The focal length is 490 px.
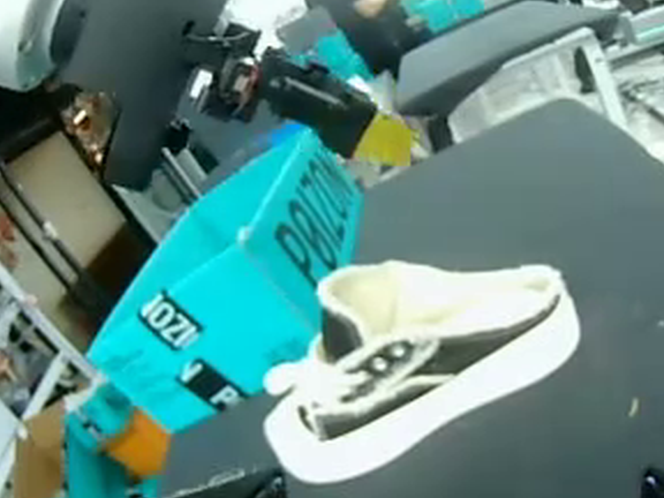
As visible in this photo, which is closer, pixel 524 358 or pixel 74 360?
pixel 524 358

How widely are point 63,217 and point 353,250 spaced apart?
314.2 centimetres

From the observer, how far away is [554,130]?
63.4 cm

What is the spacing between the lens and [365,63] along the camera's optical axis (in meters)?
2.353

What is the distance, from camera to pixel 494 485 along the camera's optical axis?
0.885 feet

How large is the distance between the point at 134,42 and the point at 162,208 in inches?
153.51

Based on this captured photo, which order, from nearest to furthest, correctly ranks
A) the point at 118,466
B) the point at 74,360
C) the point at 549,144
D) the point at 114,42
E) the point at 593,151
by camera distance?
the point at 114,42 < the point at 593,151 < the point at 549,144 < the point at 118,466 < the point at 74,360

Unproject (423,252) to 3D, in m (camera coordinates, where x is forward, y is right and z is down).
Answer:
(0.563, 0.106, 0.004)

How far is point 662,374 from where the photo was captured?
9.80 inches

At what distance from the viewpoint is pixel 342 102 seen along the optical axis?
217 millimetres

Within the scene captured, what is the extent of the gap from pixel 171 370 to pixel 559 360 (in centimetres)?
42.0

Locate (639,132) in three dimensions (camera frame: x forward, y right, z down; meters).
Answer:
(1.860, 1.356, -0.582)

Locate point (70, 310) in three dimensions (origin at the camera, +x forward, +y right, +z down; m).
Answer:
(2.529, -1.549, 0.288)

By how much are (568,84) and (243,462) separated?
304.2 centimetres

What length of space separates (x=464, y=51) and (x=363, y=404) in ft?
4.941

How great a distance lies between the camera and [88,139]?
134.42 inches

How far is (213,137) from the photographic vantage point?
6.192ft

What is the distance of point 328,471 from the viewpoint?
0.351m

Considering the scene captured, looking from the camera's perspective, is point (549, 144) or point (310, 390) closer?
point (310, 390)

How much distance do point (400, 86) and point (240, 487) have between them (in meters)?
1.656

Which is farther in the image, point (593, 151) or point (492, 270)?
point (593, 151)

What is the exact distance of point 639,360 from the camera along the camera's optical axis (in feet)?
0.884

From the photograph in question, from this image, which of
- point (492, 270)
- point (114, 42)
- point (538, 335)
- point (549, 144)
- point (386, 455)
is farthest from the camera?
point (549, 144)
